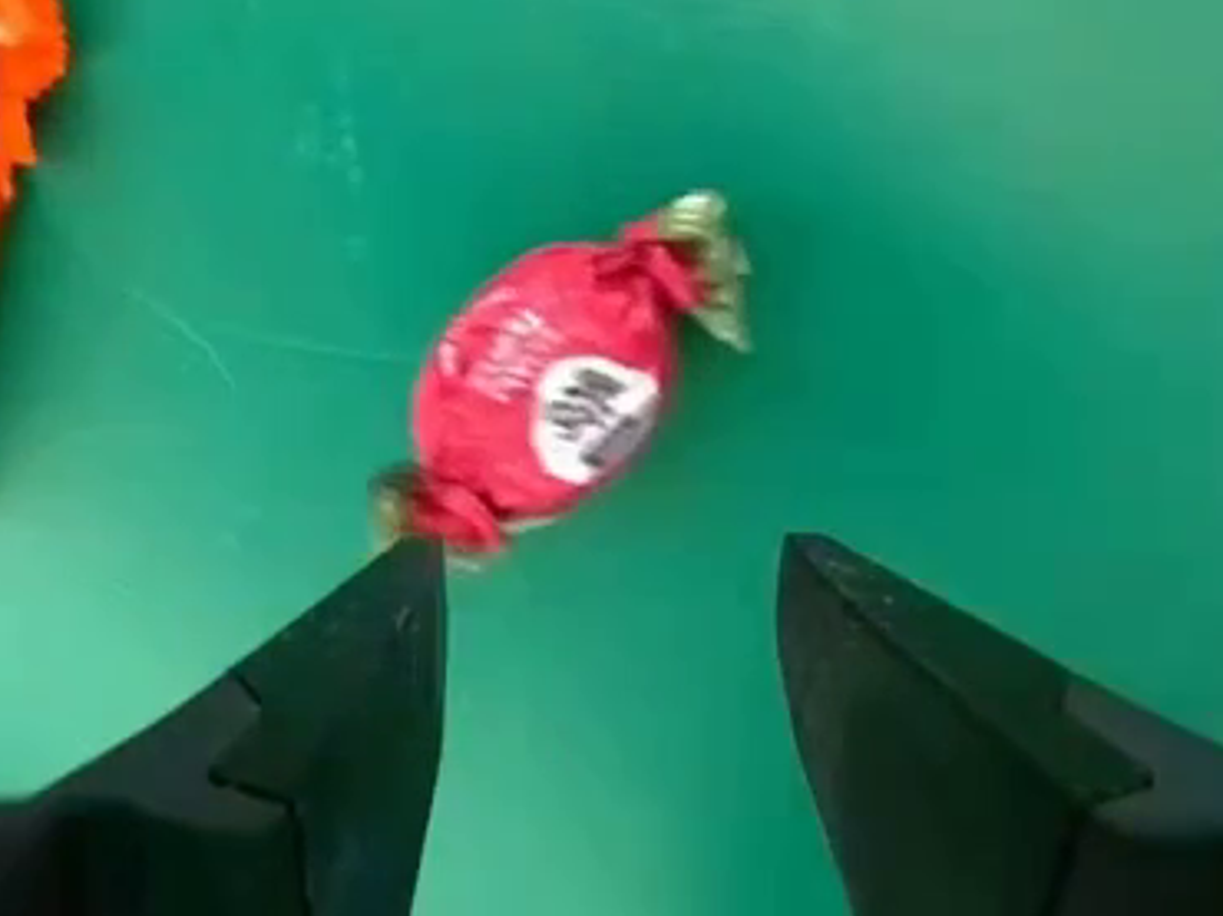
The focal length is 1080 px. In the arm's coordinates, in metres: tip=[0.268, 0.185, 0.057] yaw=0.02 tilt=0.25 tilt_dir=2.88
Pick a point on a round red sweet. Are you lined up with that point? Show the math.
Round red sweet: pixel (560, 381)
Going straight down, the gripper lands at: (682, 423)
Error right in the picture ≈ -0.015 m
Error up in the picture ≈ 0.010 m
Picture right, in the arm's axes = (cos(yaw), sin(yaw)) = (cos(0.02), sin(0.02)) = (1.000, 0.020)
Picture up, in the arm's axes = (-sin(yaw), cos(yaw)) = (-0.020, 1.000)
Move = error right × picture right + error up × picture up = -0.015 × (1.000, 0.020) + 0.010 × (-0.020, 1.000) = (-0.015, 0.010) m
Goal = tip + move = (0.268, 0.185) + (-0.015, 0.010) = (0.253, 0.195) m
Distance to move = √((-0.015)² + 0.010²) = 0.018 m
Lined up (within 0.02 m)? 0.018 < 0.02, so yes
